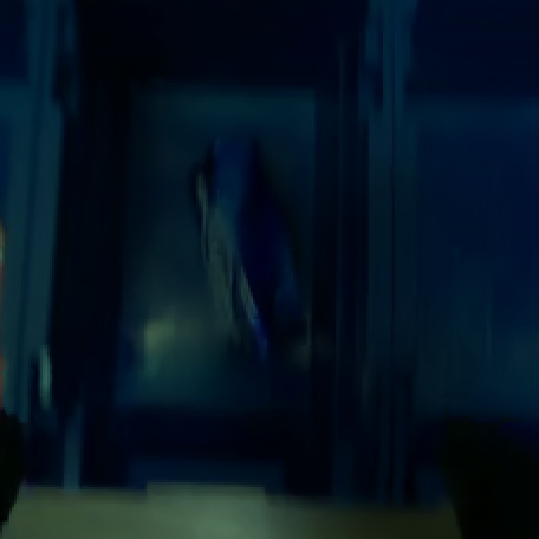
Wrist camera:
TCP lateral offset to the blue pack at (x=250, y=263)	Right by 0.002 m
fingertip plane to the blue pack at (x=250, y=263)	0.096 m
